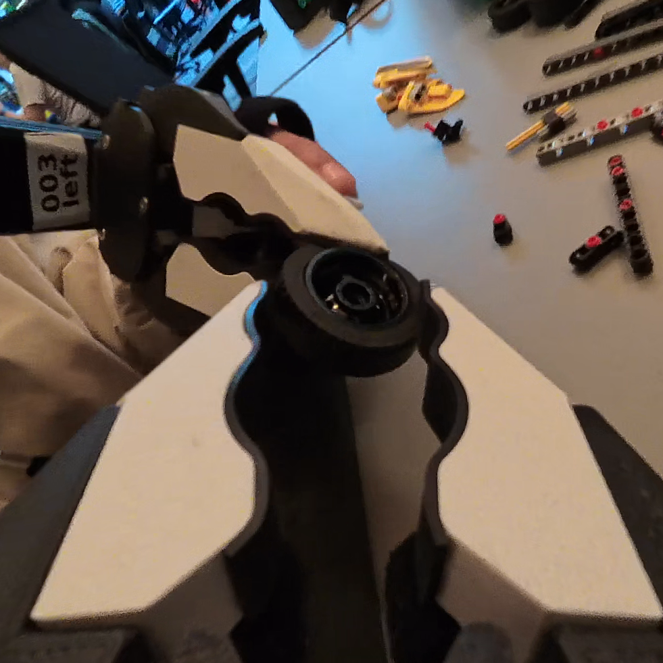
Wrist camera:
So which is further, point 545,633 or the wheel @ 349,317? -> The wheel @ 349,317
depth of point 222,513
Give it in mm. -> About 74 mm
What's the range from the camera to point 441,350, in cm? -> About 10.7 cm
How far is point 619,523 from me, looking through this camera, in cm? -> About 7.0 cm
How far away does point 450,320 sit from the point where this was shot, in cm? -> About 11.6 cm
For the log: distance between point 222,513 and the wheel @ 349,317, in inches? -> About 3.1 in
